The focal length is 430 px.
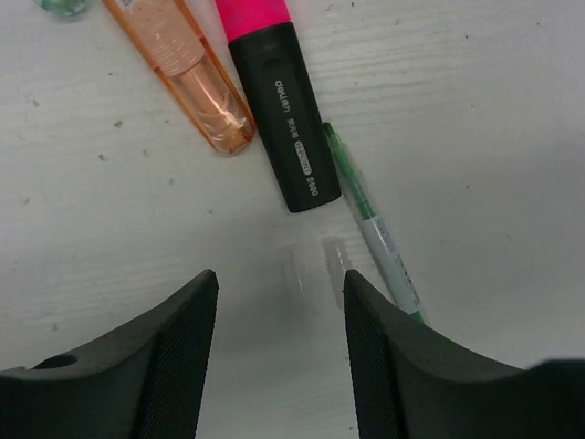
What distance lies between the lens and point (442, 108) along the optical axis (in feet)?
0.631

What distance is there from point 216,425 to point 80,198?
0.390 ft

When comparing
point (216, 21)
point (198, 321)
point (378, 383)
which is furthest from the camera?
point (216, 21)

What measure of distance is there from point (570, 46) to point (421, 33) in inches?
2.78

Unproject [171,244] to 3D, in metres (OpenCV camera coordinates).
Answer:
(-0.052, 0.011, 0.188)

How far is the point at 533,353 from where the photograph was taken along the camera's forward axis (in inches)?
8.21

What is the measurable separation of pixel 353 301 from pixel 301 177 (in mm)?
67

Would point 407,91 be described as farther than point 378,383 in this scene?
Yes

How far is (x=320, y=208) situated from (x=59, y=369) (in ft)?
0.437

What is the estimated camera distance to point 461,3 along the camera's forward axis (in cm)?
18.9

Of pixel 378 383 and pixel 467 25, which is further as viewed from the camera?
pixel 467 25

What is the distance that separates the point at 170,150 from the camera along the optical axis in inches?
7.24

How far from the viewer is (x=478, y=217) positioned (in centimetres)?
19.9

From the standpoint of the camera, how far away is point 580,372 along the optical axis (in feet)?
0.108

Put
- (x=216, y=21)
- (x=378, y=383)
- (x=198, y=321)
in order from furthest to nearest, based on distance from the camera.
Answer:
1. (x=216, y=21)
2. (x=198, y=321)
3. (x=378, y=383)

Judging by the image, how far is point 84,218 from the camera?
183mm

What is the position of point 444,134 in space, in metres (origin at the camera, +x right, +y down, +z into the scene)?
(0.068, -0.038, 0.194)

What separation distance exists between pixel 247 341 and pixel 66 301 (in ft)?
0.263

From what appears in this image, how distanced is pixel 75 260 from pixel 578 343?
24.2 cm

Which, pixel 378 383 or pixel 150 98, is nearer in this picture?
pixel 378 383

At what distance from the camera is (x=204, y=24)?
0.588 ft

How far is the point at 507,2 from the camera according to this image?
0.624 feet

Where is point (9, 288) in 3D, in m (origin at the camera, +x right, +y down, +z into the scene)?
(-0.121, 0.029, 0.183)
